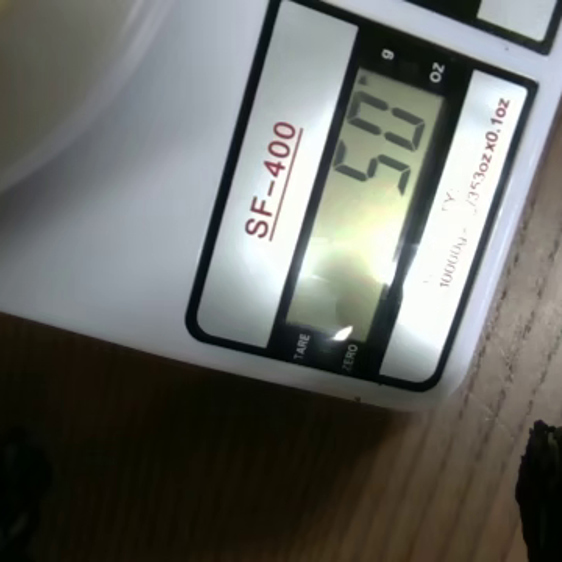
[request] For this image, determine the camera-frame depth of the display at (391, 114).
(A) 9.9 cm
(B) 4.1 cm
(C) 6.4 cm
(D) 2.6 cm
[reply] A
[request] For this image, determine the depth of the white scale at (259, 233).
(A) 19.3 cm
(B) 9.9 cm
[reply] B
